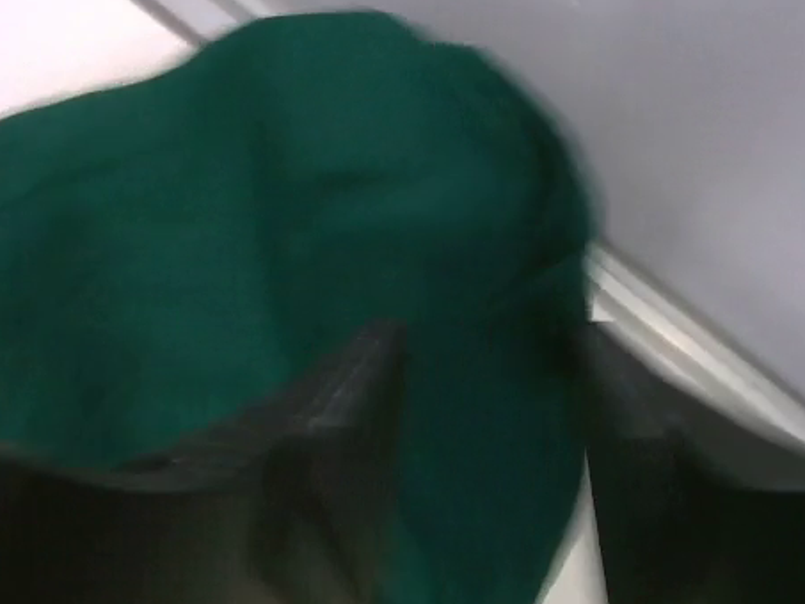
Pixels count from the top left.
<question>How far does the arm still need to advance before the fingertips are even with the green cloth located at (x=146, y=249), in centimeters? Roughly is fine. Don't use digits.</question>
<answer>ten centimetres</answer>
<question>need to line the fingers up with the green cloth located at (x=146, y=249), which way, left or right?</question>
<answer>left</answer>
